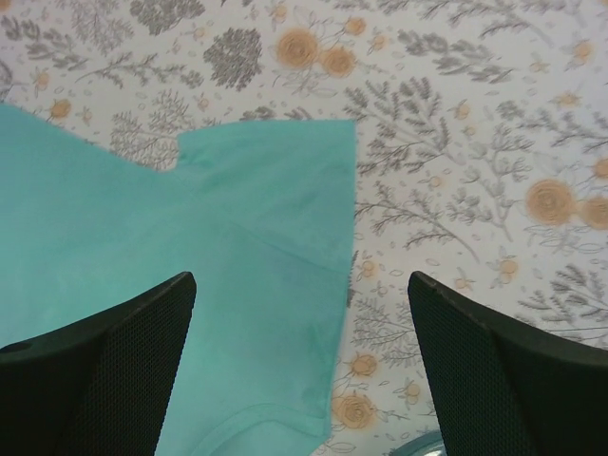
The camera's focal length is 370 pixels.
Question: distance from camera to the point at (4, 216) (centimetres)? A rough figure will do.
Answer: 36 centimetres

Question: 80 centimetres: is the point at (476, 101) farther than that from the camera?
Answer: no

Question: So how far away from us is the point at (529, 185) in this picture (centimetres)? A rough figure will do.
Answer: 32 centimetres

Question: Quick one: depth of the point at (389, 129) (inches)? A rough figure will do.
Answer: 13 inches

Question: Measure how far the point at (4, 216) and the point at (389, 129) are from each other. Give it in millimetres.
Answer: 373 millimetres

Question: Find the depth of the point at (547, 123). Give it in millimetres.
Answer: 320 millimetres

